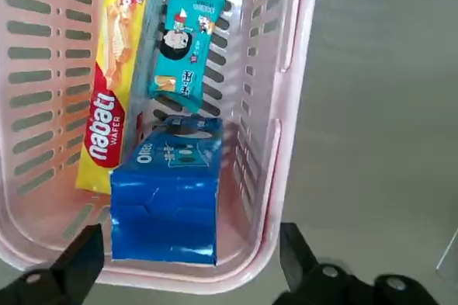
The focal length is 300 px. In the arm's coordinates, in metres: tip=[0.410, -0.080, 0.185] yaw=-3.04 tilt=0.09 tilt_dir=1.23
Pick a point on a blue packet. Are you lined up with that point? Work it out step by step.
Blue packet: at (167, 200)
Spot straight below the gripper: (195, 218)
Error right in the image ≈ -0.015 m
Error up in the image ≈ 0.010 m
Image right, in the arm's axes = (cos(yaw), sin(yaw)) = (cos(-3.04), sin(-3.04)) = (-0.995, -0.101)
Image up, in the arm's axes = (-sin(yaw), cos(yaw)) = (0.101, -0.995)
Move = error right * image right + error up * image up = -0.015 * (-0.995, -0.101) + 0.010 * (0.101, -0.995) = (0.016, -0.008) m
Goal = tip + move = (0.410, -0.080) + (0.016, -0.008) = (0.426, -0.088) m
Distance to move = sqrt(0.016^2 + (-0.008)^2) = 0.018 m
Lined up (within 0.02 m)? 0.018 < 0.02, so yes
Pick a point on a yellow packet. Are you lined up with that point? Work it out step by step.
Yellow packet: at (117, 72)
Spot straight below the gripper: (195, 218)
Error right in the image ≈ -0.064 m
Error up in the image ≈ 0.076 m
Image right, in the arm's axes = (cos(yaw), sin(yaw)) = (cos(-3.04), sin(-3.04)) = (-0.995, -0.101)
Image up, in the arm's axes = (-sin(yaw), cos(yaw)) = (0.101, -0.995)
Move = error right * image right + error up * image up = -0.064 * (-0.995, -0.101) + 0.076 * (0.101, -0.995) = (0.071, -0.069) m
Goal = tip + move = (0.410, -0.080) + (0.071, -0.069) = (0.481, -0.149) m
Distance to move = sqrt(0.071^2 + (-0.069)^2) = 0.099 m
Lined up (within 0.02 m)? 0.099 >= 0.02, so no
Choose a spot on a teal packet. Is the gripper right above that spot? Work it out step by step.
Teal packet: at (187, 37)
Spot straight below the gripper: (195, 218)
Error right in the image ≈ -0.018 m
Error up in the image ≈ 0.104 m
Image right, in the arm's axes = (cos(yaw), sin(yaw)) = (cos(-3.04), sin(-3.04)) = (-0.995, -0.101)
Image up, in the arm's axes = (-sin(yaw), cos(yaw)) = (0.101, -0.995)
Move = error right * image right + error up * image up = -0.018 * (-0.995, -0.101) + 0.104 * (0.101, -0.995) = (0.028, -0.102) m
Goal = tip + move = (0.410, -0.080) + (0.028, -0.102) = (0.438, -0.182) m
Distance to move = sqrt(0.028^2 + (-0.102)^2) = 0.106 m
Lined up (within 0.02 m)? 0.106 >= 0.02, so no
